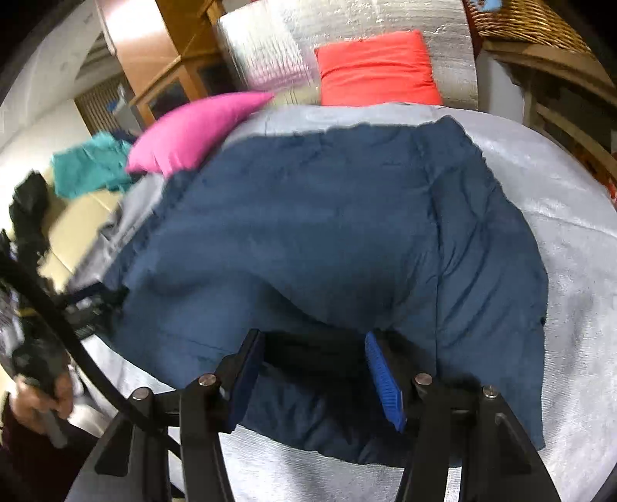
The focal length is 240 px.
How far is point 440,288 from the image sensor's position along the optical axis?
0.11 meters

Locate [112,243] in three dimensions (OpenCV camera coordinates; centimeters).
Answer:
(-57.3, -7.9, 49.9)

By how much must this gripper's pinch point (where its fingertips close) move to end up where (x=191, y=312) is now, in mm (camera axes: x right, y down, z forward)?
(-77, -11, 4)

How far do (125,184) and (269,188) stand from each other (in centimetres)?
78.6

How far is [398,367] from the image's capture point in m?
0.08

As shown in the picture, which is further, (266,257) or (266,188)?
(266,188)

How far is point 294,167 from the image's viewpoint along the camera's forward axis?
19.2 cm

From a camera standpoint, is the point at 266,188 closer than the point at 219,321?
No

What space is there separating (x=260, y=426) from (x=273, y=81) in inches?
43.77

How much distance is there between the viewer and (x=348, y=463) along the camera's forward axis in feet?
0.35

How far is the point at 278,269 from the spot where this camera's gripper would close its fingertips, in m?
0.04

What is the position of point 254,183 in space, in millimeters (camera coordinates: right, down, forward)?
(-50, -76, 191)

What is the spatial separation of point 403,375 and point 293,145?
8.66 inches

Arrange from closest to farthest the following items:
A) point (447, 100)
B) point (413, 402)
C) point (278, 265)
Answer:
point (413, 402) → point (278, 265) → point (447, 100)

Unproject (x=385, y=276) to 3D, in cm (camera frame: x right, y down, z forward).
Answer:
(3.8, 0.3, 11.9)

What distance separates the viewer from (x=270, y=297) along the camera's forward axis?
124 mm

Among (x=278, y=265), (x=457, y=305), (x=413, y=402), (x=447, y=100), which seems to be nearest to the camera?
(x=413, y=402)

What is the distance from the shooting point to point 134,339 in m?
0.15

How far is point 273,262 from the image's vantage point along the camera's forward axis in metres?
0.13

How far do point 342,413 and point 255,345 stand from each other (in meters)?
0.05

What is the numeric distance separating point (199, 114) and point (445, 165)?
1.937 feet

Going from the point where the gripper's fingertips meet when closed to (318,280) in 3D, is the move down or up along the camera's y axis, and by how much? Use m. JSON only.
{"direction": "up", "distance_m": 0.032}

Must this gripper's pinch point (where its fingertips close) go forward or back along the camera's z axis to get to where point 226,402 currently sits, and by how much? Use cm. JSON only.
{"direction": "back", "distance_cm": 6.2}

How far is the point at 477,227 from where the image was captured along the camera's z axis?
11.9 centimetres

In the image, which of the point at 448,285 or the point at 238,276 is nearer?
the point at 448,285

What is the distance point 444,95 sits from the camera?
1.907 feet
